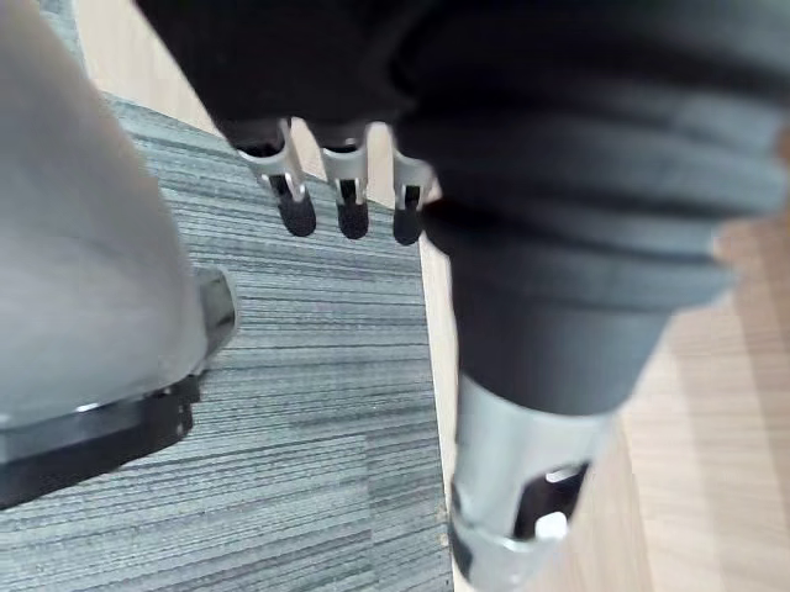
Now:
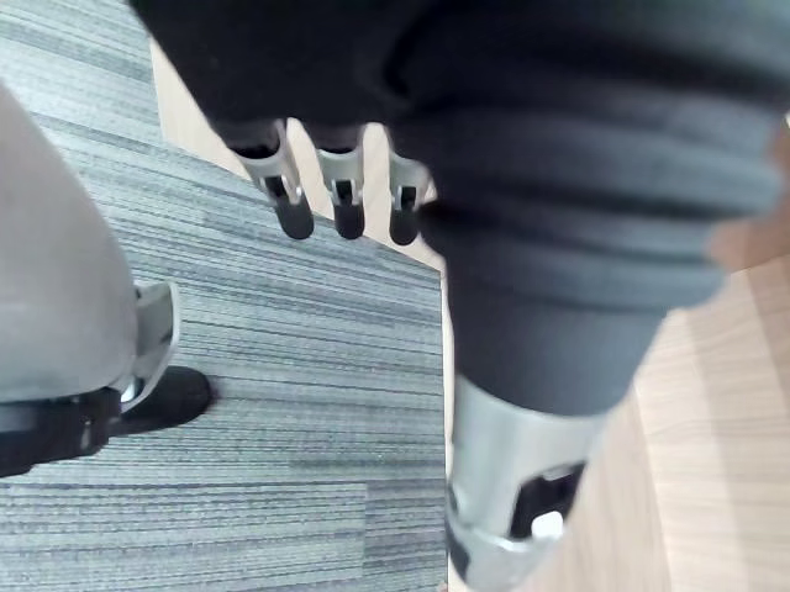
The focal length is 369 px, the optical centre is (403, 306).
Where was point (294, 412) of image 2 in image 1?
[286, 376]
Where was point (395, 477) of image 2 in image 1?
[391, 425]
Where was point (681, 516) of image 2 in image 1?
[645, 428]
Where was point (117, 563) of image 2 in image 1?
[132, 540]
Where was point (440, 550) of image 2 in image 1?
[437, 483]
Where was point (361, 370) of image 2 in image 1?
[346, 328]
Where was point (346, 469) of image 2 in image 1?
[344, 423]
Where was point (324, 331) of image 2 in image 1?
[305, 292]
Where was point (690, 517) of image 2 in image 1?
[652, 429]
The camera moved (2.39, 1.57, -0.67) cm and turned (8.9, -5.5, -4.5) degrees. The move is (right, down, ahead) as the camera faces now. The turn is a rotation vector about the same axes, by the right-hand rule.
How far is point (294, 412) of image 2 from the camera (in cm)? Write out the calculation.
Match in image 1: (286, 376)
Lens distortion: small
Without the rotation = (286, 376) rotated by (-8.9, 5.5, 4.5) degrees = (313, 427)
Parallax in x = 313 - 294 = 19 px
Pixels from centre = 313 - 403 = -90 px
Depth = (focal length × move right - pixels from centre × move ahead) / parallax = (369 × 2.39 - (-90) × (-0.67)) / 19 = (881.91 - 60.3) / 19 = 821.61 / 19 = 43.2 cm
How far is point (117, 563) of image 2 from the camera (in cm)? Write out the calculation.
Match in image 1: (132, 540)
Lens distortion: small
Without the rotation = (132, 540) rotated by (-8.9, 5.5, 4.5) degrees = (137, 586)
Parallax in y = 586 - 563 = 23 px
Pixels from centre = 586 - 306 = 280 px
Depth = (focal length × move down - pixels from centre × move ahead) / parallax = (369 × 1.57 - 280 × (-0.67)) / 23 = (579.33 - (-187.6)) / 23 = 766.93 / 23 = 33.3 cm
